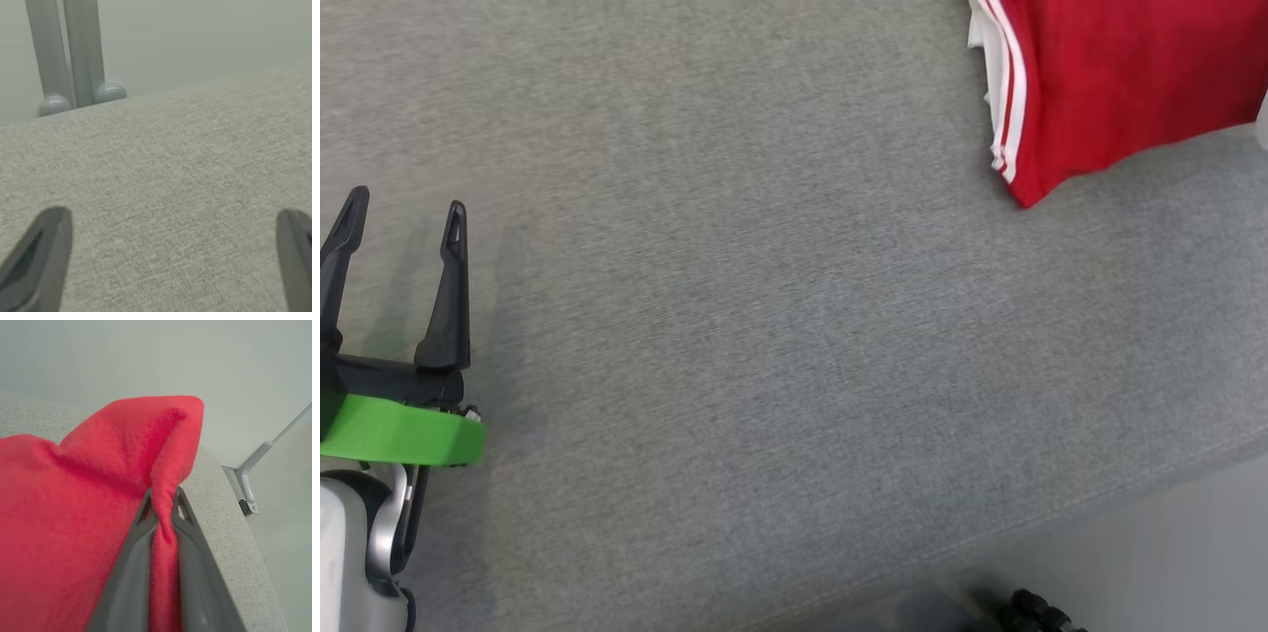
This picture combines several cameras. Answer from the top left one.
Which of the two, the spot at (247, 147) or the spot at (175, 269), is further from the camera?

spot at (247, 147)

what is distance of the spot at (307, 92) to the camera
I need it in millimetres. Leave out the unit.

306

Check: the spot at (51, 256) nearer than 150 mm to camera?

Yes

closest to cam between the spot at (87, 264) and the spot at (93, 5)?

spot at (87, 264)

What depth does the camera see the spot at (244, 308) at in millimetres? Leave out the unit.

161

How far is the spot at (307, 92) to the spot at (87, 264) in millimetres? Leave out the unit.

186

